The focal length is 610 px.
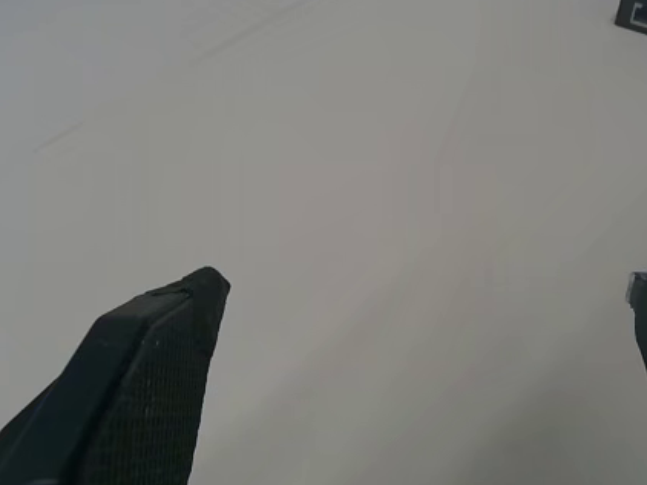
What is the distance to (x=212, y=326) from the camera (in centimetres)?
9.7

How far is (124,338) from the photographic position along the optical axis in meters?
0.073

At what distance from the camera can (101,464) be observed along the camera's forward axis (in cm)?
6.2

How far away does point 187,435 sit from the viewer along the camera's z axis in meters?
0.084

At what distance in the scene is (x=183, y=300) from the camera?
8.7 centimetres

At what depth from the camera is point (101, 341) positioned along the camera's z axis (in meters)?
0.074

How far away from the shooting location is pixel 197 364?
0.089 m

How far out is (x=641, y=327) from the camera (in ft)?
0.309
